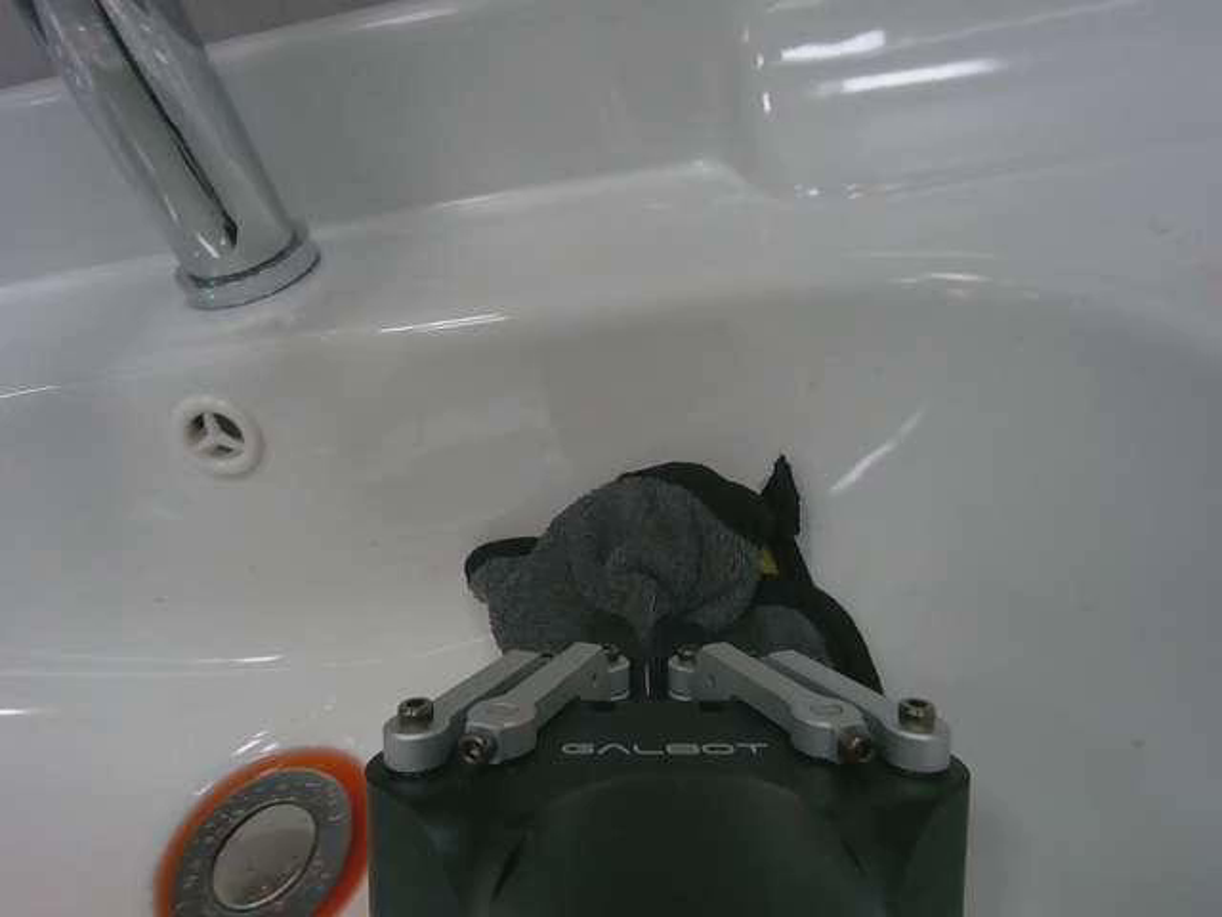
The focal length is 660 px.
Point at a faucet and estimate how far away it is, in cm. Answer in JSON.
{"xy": [174, 153], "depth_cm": 21.8}
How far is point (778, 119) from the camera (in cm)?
24.3
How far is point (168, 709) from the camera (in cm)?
26.9
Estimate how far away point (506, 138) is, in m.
0.249
